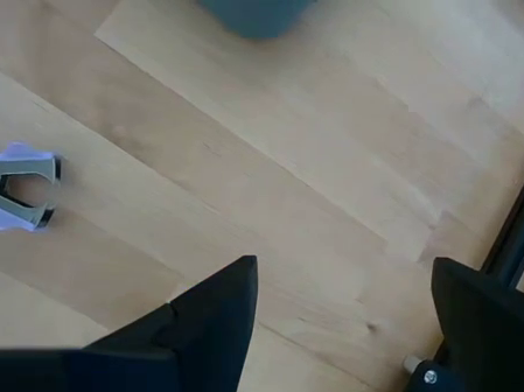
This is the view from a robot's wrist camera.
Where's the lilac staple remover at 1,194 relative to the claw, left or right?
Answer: That's left.
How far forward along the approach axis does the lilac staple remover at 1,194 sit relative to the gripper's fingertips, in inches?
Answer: 3.7 in more.
